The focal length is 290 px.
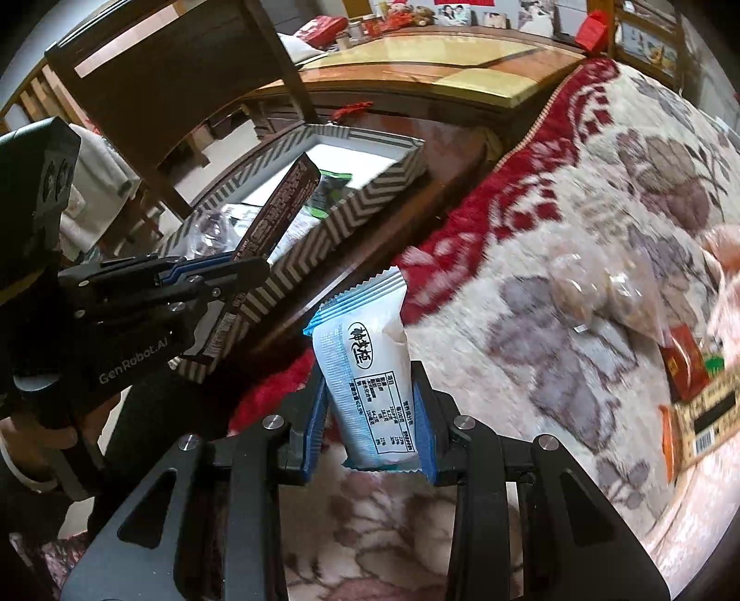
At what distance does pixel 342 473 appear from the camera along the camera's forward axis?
17.2cm

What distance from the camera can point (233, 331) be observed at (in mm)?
218

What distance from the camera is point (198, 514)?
4.6 cm

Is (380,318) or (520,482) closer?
(520,482)

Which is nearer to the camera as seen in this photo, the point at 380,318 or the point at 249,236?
the point at 380,318

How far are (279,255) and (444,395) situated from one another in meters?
0.186

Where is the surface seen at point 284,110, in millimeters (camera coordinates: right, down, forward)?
(-349, -815, 973)

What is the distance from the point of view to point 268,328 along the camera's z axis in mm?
235

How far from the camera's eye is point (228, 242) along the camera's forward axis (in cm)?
24.3

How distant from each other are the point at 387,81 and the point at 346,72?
23.3cm

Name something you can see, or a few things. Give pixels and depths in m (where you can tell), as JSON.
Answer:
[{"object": "box wall", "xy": [324, 241], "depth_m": 0.243}, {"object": "wooden chair", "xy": [185, 79]}, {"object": "small orange carton", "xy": [699, 416]}]

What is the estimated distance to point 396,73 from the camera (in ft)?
1.660

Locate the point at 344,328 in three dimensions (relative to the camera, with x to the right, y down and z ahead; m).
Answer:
(-0.008, 0.010, 0.106)

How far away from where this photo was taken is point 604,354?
0.155 m

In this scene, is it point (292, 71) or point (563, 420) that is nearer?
point (563, 420)

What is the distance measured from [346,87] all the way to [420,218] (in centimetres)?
59.6

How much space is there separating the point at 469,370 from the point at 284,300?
164mm

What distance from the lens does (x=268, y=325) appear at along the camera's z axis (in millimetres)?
237
